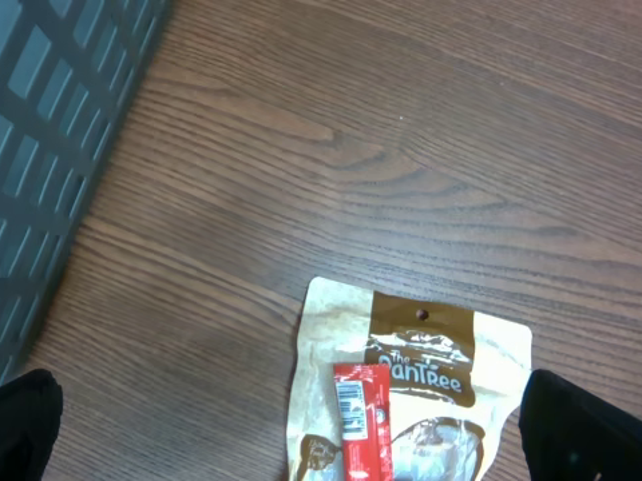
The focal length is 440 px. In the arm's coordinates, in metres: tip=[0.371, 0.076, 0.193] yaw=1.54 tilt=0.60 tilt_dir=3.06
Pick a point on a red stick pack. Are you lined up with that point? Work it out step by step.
Red stick pack: at (364, 380)
Spot straight below the gripper: (271, 335)
Gap right in the image ≈ 0.056 m
Gap up in the image ≈ -0.024 m
Image right, in the arm's axes = (cos(yaw), sin(yaw)) = (cos(1.54), sin(1.54)) = (0.031, 1.000)
Image up, in the arm's axes = (-sin(yaw), cos(yaw)) = (-1.000, 0.031)
Move = gap right × image right + gap up × image up = 0.056 × (0.031, 1.000) + (-0.024) × (-1.000, 0.031) = (0.026, 0.055) m
Target = tip + move = (0.371, 0.076) + (0.026, 0.055) = (0.397, 0.131) m
Length of the move = √(0.026² + 0.055²) = 0.061 m
Lined up (within 0.02 m)? 0.061 ≥ 0.02, so no
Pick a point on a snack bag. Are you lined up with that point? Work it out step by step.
Snack bag: at (456, 353)
Spot straight below the gripper: (271, 335)
Gap right in the image ≈ 0.118 m
Gap up in the image ≈ -0.009 m
Image right, in the arm's axes = (cos(yaw), sin(yaw)) = (cos(1.54), sin(1.54)) = (0.031, 1.000)
Image up, in the arm's axes = (-sin(yaw), cos(yaw)) = (-1.000, 0.031)
Move = gap right × image right + gap up × image up = 0.118 × (0.031, 1.000) + (-0.009) × (-1.000, 0.031) = (0.013, 0.118) m
Target = tip + move = (0.371, 0.076) + (0.013, 0.118) = (0.384, 0.194) m
Length of the move = √(0.013² + 0.118²) = 0.119 m
Lined up (within 0.02 m)? 0.119 ≥ 0.02, so no
